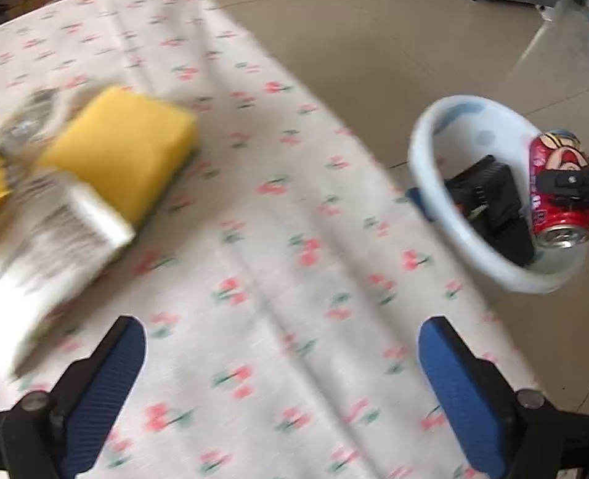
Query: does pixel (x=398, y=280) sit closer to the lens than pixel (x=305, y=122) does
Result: Yes
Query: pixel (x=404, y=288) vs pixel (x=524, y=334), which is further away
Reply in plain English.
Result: Comparing how far pixel (x=404, y=288) and pixel (x=524, y=334) are from the camera, the farther is pixel (x=524, y=334).
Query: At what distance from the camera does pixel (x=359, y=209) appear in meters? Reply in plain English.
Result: Pixel (x=359, y=209) appears at a camera distance of 0.222 metres.
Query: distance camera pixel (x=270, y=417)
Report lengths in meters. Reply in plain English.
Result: Pixel (x=270, y=417) sits 0.157 metres from the camera.
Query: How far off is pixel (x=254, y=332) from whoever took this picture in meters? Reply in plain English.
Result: Along the camera's viewing axis, pixel (x=254, y=332) is 0.174 metres out.
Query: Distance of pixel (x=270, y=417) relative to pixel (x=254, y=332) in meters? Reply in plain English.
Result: The estimated distance from pixel (x=270, y=417) to pixel (x=254, y=332) is 0.041 metres.
